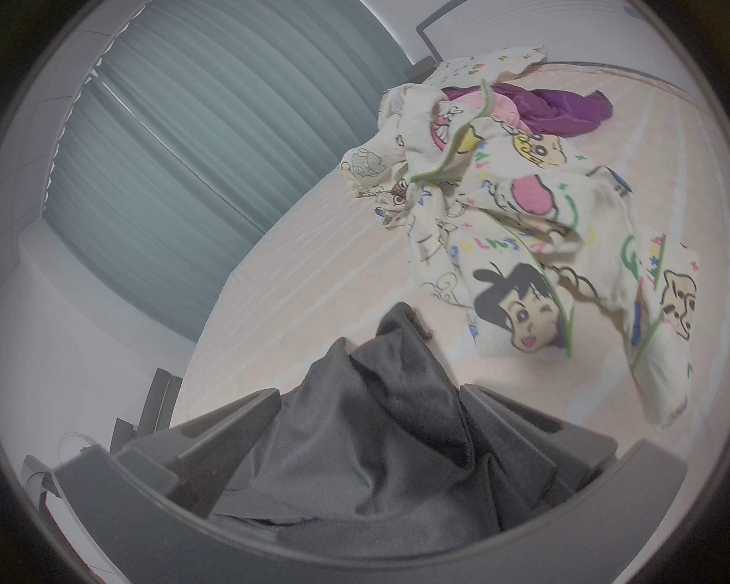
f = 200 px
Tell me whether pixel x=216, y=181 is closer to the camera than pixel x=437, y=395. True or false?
False

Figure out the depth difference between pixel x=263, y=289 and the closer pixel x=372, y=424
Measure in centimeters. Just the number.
35.3

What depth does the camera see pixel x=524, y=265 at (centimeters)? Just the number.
8.1

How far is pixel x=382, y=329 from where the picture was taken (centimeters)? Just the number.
14.8

